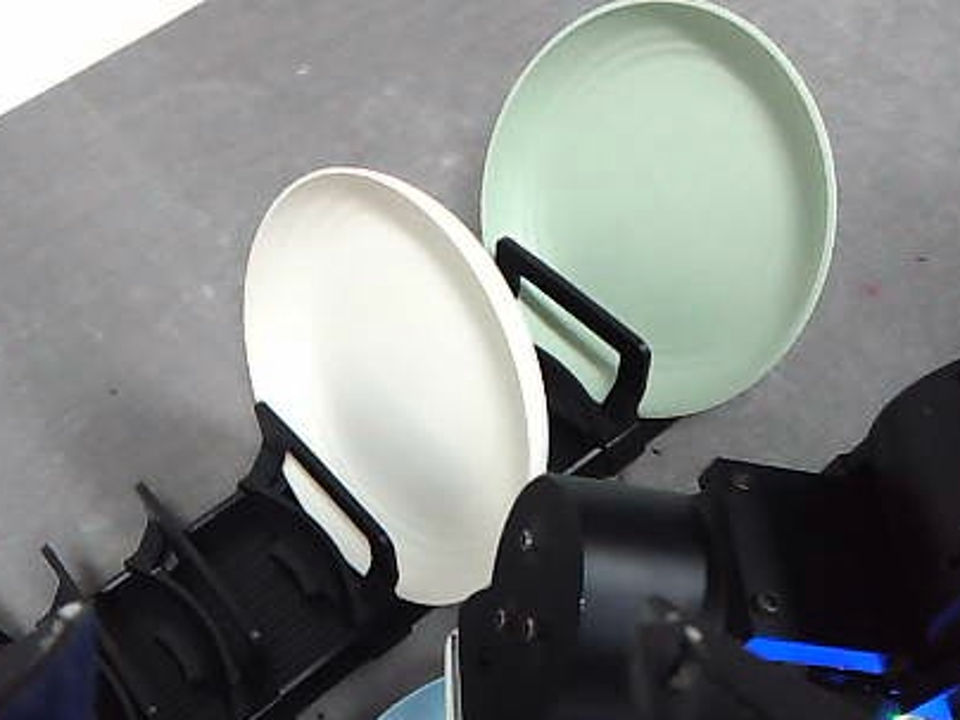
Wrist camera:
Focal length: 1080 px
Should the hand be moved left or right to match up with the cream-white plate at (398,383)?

right

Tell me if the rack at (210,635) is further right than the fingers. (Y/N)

N

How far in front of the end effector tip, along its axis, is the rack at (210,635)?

The rack at (210,635) is 333 millimeters ahead.

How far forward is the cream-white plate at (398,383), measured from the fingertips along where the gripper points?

Roughly 360 millimeters ahead of the tips.

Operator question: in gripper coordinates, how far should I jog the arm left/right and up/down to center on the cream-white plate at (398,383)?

The gripper should go 14 millimeters right and 87 millimeters down.

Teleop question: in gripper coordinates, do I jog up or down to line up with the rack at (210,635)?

In the gripper's own frame, the vertical direction toward the rack at (210,635) is down.

